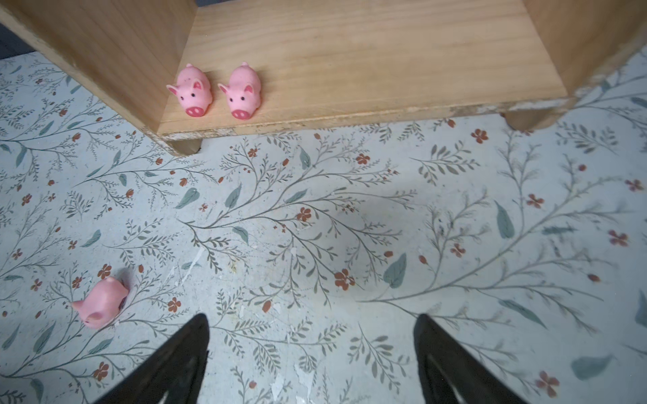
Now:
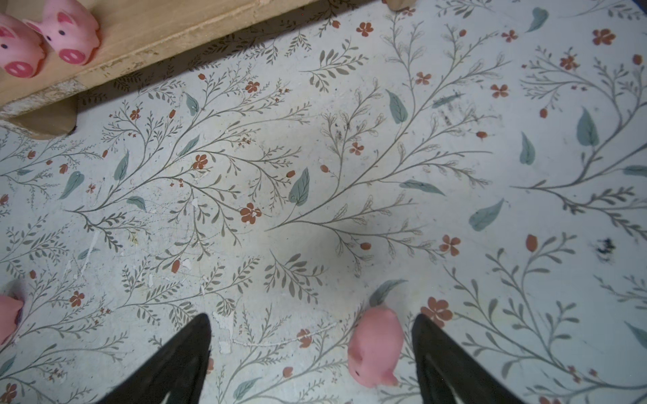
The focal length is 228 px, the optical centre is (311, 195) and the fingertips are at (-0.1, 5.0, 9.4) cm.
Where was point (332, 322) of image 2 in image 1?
out of view
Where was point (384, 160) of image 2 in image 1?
[485, 270]
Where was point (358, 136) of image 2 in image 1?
[461, 238]
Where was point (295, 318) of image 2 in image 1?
[374, 401]
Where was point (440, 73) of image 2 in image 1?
[554, 201]
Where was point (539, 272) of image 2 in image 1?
out of view
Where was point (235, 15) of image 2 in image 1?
[382, 114]
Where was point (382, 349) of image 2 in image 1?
out of view
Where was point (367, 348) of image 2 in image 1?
out of view
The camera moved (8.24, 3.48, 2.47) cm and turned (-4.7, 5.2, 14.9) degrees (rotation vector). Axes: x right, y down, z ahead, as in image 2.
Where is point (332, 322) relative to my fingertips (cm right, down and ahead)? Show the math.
Same point in image 1: out of view, so can't triangulate
Depth by eye ≈ 17.3 cm
Right of the camera ≈ 1.6 cm
Down from the camera ≈ 9.0 cm
From the fingertips = (right, down, depth) − fingertips = (1.6, 9.0, 17.3) − (-0.1, 5.0, 9.4) = (1.7, 4.0, 7.9) cm
If I closed now, would that point be between the fingertips? no
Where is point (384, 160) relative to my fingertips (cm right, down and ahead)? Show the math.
Same point in image 1: (485, 270)
Lens distortion: small
Corrected for the turn = (485, 270) rotated by (4.7, -5.2, -14.9) degrees = (462, 205)
Shift in x = 462 − 384 = 78 px
Pixels from centre = 462 − 311 = 151 px
Depth = (focal length × move right − pixels from centre × move ahead) ÷ shift = (228 × 8.24 − 151 × 2.47) ÷ 78 = (1878.72 − 372.97) ÷ 78 = 1505.75 ÷ 78 = 19.3 cm
Right of the camera = (x − centre x) × depth ÷ focal length = (384 − 311) × 19.3 ÷ 228 = 6.2 cm
Down from the camera = (y − centre y) × depth ÷ focal length = (160 − 195) × 19.3 ÷ 228 = -3.0 cm
From the fingertips = (right, down, depth) − fingertips = (6.2, -3.0, 19.3) − (-0.1, 5.0, 9.4) = (6.3, -8.0, 9.9) cm
If I closed now, would that point be between the fingertips? no
